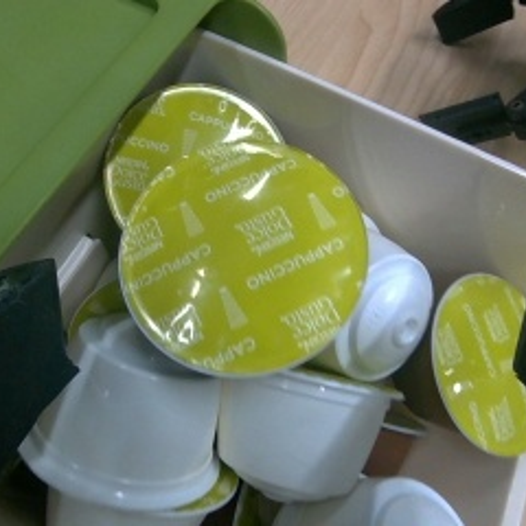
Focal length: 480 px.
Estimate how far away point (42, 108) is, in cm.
10.3
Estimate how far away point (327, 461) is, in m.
0.11
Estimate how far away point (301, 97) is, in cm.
12.9
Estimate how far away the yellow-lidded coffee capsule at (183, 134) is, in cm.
13.6
